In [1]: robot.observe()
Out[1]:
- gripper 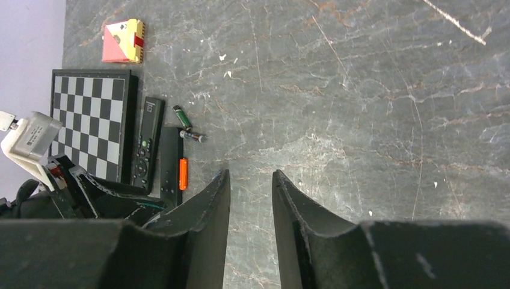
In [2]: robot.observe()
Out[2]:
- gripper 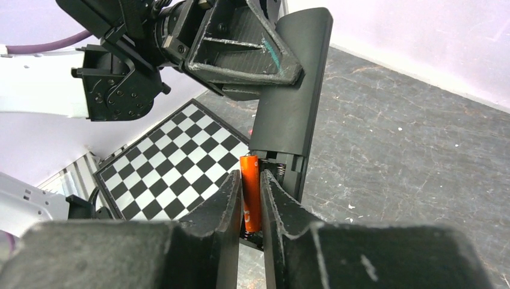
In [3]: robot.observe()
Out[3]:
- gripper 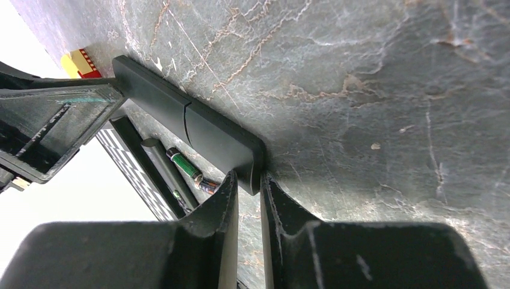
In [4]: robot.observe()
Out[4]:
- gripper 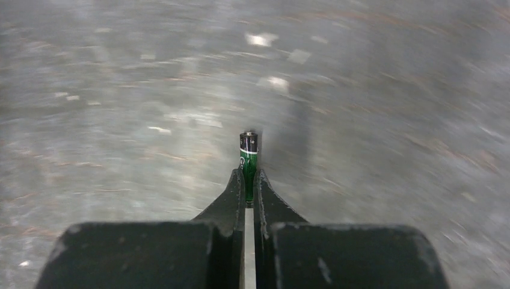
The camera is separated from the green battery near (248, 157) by 5.6 in.
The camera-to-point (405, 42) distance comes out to 5.1 in.
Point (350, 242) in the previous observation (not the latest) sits 1.3 in from the camera.
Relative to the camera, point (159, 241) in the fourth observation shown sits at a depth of 1.3 in.
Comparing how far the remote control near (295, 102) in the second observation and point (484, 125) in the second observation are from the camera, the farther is point (484, 125) in the second observation.
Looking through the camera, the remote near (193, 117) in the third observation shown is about 6.1 in away.
